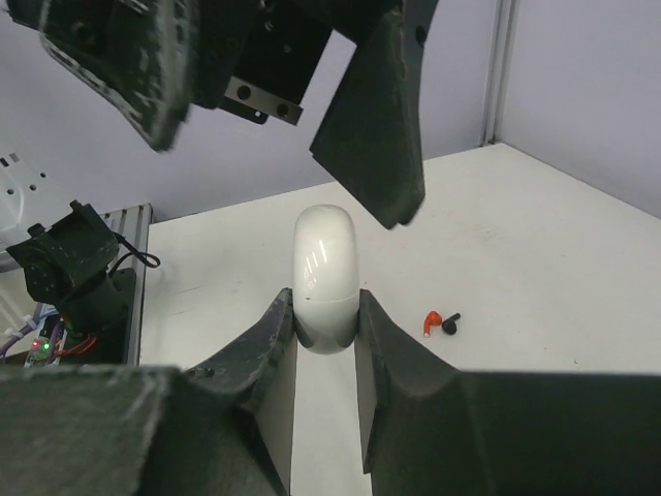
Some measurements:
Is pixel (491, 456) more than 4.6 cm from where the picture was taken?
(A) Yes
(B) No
(B)
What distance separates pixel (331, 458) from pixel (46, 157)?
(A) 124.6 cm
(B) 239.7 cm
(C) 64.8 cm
(C)
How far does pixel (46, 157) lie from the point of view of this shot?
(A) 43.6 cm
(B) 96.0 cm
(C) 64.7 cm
(C)
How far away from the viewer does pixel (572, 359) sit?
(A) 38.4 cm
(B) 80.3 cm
(A)
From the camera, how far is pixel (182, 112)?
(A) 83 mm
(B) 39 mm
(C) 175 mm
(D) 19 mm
(A)
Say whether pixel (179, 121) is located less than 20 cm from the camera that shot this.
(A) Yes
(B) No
(A)
